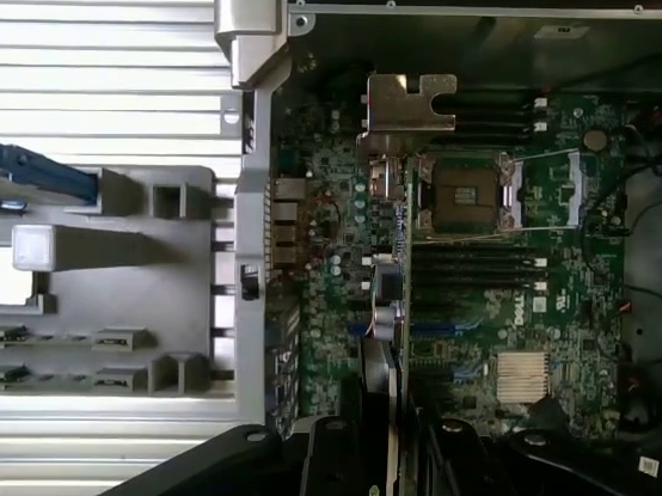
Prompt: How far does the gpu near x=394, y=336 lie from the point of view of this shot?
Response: 15.4 centimetres.

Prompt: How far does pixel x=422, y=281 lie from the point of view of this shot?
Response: 40.6 centimetres.

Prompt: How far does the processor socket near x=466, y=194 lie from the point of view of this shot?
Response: 40.6 centimetres.

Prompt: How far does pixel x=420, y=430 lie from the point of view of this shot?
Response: 11.7 centimetres.

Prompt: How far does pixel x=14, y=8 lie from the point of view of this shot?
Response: 44.4 centimetres.

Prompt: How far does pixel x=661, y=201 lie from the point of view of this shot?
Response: 41.6 centimetres.

